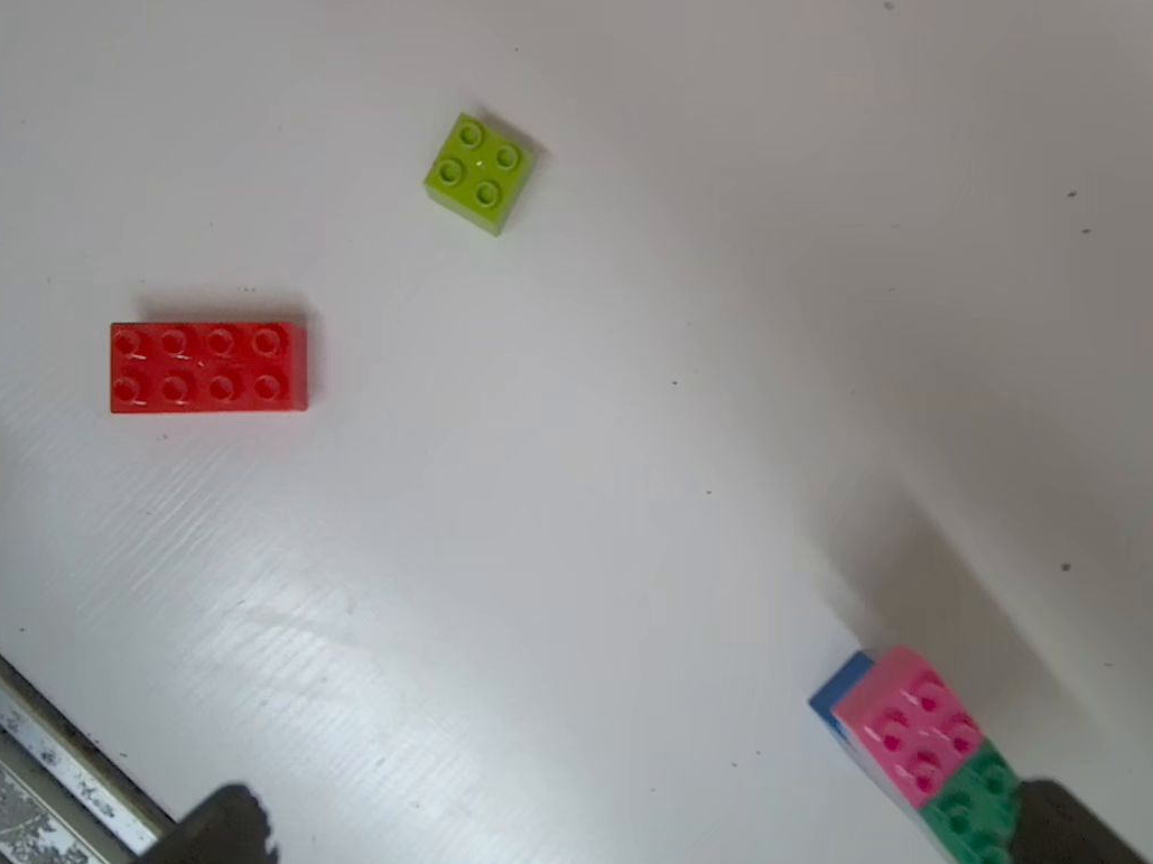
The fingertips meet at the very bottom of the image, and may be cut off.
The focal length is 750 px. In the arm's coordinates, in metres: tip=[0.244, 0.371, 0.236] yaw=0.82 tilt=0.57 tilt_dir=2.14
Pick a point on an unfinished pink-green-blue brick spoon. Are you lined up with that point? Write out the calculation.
Unfinished pink-green-blue brick spoon: pixel (910, 731)
Where the gripper would land: (539, 589)
Gap right in the picture ≈ 0.124 m
Gap up in the picture ≈ -0.038 m
Picture right, in the arm's axes = (cos(yaw), sin(yaw)) = (cos(0.82), sin(0.82)) = (0.682, 0.731)
Picture up, in the arm's axes = (-sin(yaw), cos(yaw)) = (-0.731, 0.682)
Move = gap right × picture right + gap up × picture up = 0.124 × (0.682, 0.731) + (-0.038) × (-0.731, 0.682) = (0.112, 0.065) m
Target = tip + move = (0.244, 0.371) + (0.112, 0.065) = (0.356, 0.436) m
Length of the move = √(0.112² + 0.065²) = 0.129 m
Lined up (within 0.02 m)? 0.129 ≥ 0.02, so no
